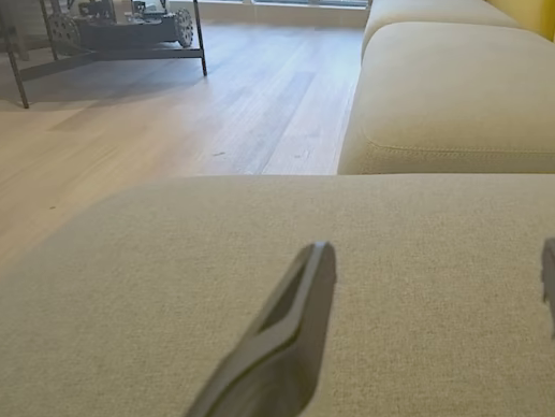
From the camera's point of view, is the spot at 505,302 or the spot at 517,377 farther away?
spot at 505,302
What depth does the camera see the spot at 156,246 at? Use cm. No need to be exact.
44
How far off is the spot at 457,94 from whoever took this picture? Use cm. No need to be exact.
83
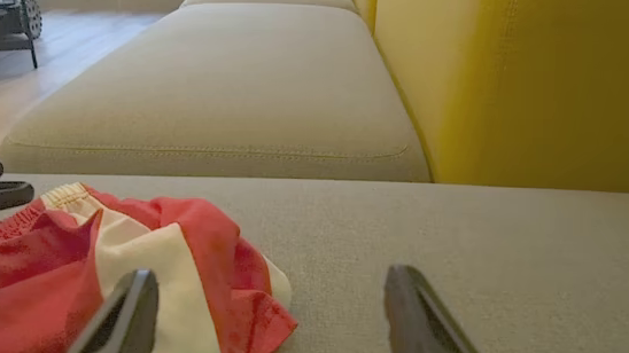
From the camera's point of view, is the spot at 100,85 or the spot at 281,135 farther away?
spot at 100,85
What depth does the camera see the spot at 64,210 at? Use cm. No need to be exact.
25
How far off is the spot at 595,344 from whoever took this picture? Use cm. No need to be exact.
31
